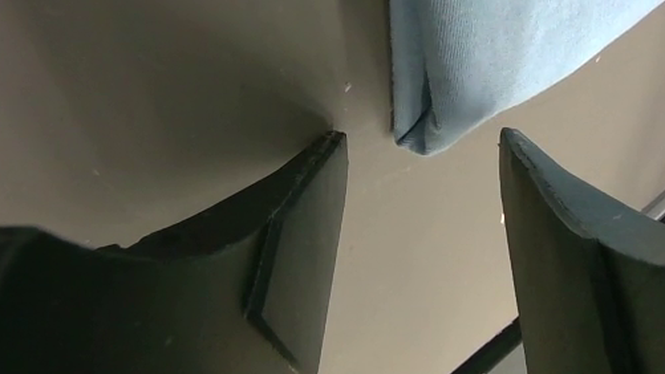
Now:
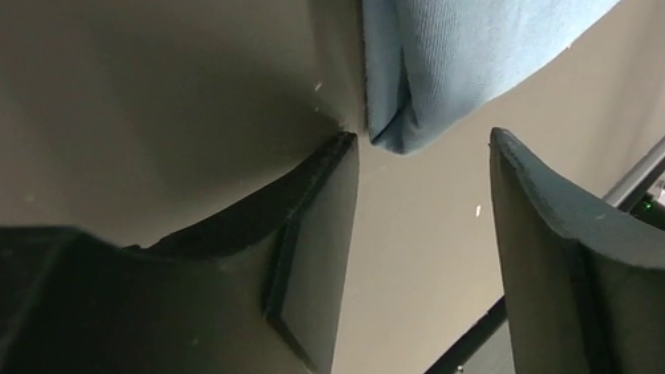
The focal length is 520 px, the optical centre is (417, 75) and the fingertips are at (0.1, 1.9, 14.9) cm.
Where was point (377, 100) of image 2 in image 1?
[402, 102]
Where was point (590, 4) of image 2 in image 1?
[611, 19]
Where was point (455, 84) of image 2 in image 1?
[472, 89]
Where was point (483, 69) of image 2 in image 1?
[500, 77]
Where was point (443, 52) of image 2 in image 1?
[460, 59]
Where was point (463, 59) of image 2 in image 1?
[479, 66]
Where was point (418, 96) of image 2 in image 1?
[438, 99]
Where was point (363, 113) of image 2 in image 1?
[389, 115]
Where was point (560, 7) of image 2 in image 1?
[580, 20]
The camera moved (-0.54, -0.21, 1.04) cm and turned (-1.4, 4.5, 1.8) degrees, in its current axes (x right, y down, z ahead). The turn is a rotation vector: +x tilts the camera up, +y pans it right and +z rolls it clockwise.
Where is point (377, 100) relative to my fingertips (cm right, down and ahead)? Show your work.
Match in image 1: (402, 102)
Lens distortion: small
Corrected for the turn = (402, 102) rotated by (1.4, -4.5, -1.8) degrees = (362, 90)
Parallax in x = 362 − 377 = -15 px
Pixels from centre = 362 − 417 = -55 px
Depth = (focal length × move right − pixels from centre × move ahead) ÷ parallax = (520 × (-0.54) − (-55) × 1.04) ÷ (-15) = (-280.8 − (-57.2)) ÷ (-15) = -223.6 ÷ (-15) = 14.9 cm
Right of the camera = (x − centre x) × depth ÷ focal length = (377 − 417) × 14.9 ÷ 520 = -1.1 cm
Down from the camera = (y − centre y) × depth ÷ focal length = (100 − 75) × 14.9 ÷ 520 = 0.7 cm
Offset = (right, down, depth) − fingertips = (-1.1, 0.7, 14.9) − (0.1, 1.9, 14.9) = (-1.2, -1.2, 0.0) cm
Would closing now pinch that exact spot? maybe
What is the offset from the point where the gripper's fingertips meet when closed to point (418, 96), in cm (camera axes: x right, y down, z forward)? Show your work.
Match in image 1: (438, 99)
Lens distortion: small
Corrected for the turn = (438, 99) rotated by (1.4, -4.5, -1.8) degrees = (398, 86)
Parallax in x = 398 − 418 = -20 px
Pixels from centre = 398 − 417 = -19 px
Depth = (focal length × move right − pixels from centre × move ahead) ÷ parallax = (520 × (-0.54) − (-19) × 1.04) ÷ (-20) = (-280.8 − (-19.76)) ÷ (-20) = -261.04 ÷ (-20) = 13.1 cm
Right of the camera = (x − centre x) × depth ÷ focal length = (418 − 417) × 13.1 ÷ 520 = 0.0 cm
Down from the camera = (y − centre y) × depth ÷ focal length = (96 − 75) × 13.1 ÷ 520 = 0.5 cm
Offset = (right, down, depth) − fingertips = (0.0, 0.5, 13.1) − (0.1, 1.9, 14.9) = (-0.1, -1.4, -1.8) cm
Would closing now pinch that exact spot? no
